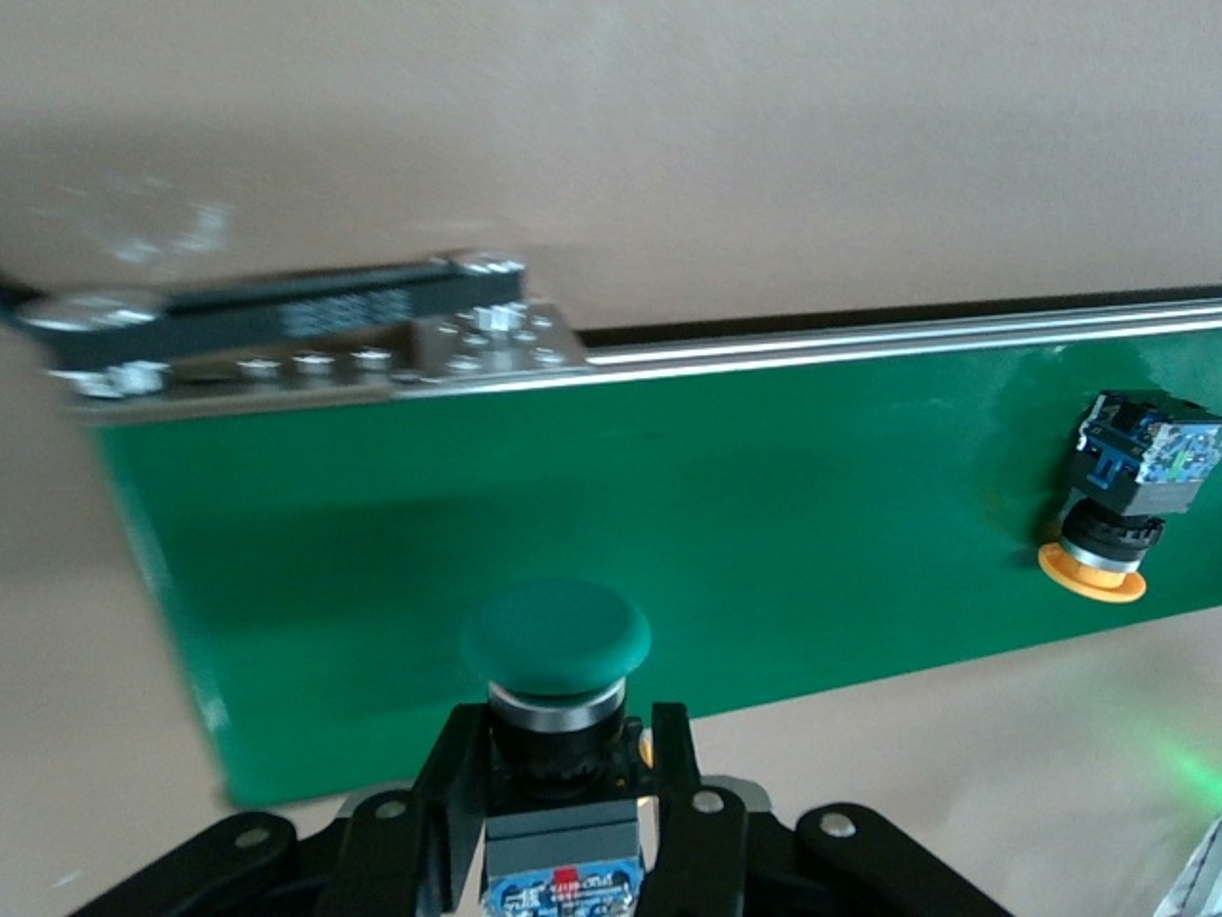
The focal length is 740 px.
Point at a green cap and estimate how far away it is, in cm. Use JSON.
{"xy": [554, 639], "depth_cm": 14.5}
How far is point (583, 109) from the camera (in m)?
0.243
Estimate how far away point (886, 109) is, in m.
0.271
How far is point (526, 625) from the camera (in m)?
0.149
